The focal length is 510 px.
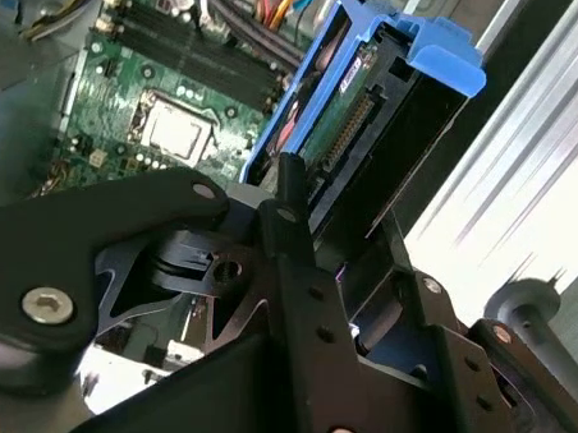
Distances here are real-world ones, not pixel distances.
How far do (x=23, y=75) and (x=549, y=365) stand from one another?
1.666ft

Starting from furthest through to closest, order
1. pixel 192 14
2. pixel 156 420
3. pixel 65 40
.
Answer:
pixel 65 40, pixel 192 14, pixel 156 420

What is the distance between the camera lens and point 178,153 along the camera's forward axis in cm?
44.5

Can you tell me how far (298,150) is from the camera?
0.159m

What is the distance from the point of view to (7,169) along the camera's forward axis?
37.5 cm

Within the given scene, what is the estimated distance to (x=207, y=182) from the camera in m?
0.118

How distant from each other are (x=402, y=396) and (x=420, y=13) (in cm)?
38.0

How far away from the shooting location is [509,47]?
0.831 feet

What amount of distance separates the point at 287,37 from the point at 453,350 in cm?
30.4

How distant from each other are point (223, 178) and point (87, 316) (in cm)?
39.7

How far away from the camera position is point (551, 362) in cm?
47.6

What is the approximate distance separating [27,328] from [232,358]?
1.17 inches

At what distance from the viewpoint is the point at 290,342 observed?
3.04 inches

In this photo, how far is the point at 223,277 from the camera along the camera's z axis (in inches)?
4.39

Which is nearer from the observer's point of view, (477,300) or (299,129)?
(299,129)

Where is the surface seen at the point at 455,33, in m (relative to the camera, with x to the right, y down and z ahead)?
(0.043, -0.047, 0.131)

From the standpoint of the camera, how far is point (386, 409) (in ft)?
0.271

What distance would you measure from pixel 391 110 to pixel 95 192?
76 mm

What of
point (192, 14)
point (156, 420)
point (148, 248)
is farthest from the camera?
point (192, 14)

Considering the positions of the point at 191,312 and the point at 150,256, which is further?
the point at 191,312

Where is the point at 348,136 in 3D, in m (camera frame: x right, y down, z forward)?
(0.016, -0.022, 0.140)

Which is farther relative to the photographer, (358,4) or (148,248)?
(358,4)

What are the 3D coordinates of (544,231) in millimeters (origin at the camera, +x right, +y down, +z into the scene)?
(252, 15, 496)
